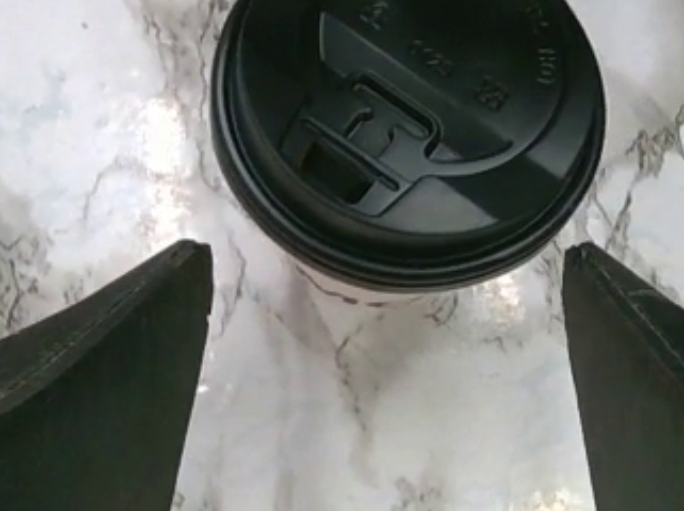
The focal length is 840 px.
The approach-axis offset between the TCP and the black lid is four centimetres.
